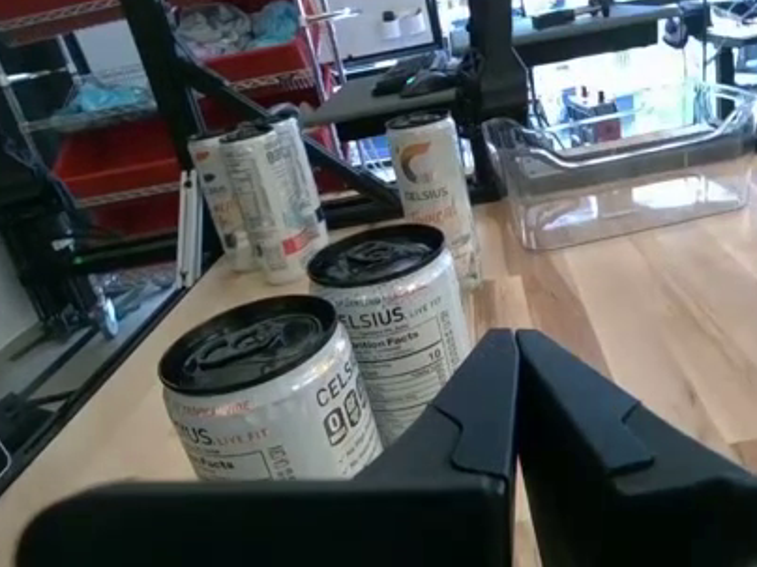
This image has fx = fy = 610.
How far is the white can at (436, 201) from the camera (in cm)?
51.6
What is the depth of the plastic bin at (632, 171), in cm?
60.8
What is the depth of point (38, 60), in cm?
224.0
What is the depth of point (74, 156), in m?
2.219
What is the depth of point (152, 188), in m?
2.206
